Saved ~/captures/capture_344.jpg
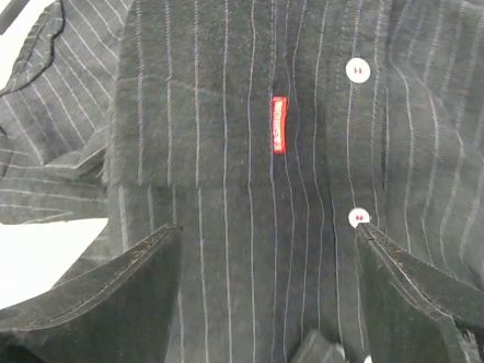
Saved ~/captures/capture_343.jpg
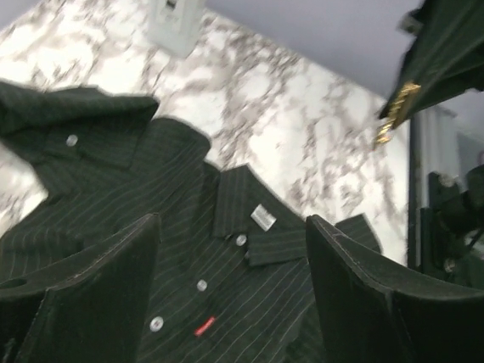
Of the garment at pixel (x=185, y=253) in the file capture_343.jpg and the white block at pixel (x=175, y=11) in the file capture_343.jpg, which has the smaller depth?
The garment.

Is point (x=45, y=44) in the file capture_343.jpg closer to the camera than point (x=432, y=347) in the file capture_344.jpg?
No.

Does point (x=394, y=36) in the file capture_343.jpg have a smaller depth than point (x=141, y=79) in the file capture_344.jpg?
No.

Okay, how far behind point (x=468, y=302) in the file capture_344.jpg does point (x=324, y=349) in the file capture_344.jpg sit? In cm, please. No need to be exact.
15 centimeters.

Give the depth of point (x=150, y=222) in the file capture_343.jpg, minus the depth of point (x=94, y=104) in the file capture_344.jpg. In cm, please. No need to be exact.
-20 centimeters.

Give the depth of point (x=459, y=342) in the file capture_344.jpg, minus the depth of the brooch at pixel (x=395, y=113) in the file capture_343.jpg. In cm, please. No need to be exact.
-15 centimeters.

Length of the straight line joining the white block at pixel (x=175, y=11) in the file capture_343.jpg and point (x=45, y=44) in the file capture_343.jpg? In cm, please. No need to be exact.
20 centimeters.

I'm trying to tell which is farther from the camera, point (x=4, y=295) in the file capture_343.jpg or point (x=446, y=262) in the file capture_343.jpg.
Point (x=446, y=262) in the file capture_343.jpg.

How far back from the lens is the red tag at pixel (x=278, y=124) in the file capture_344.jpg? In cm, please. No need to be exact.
20 centimeters.

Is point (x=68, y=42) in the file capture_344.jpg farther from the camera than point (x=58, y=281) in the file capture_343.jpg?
Yes.

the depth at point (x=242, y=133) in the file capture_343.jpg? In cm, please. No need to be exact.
54 centimeters.

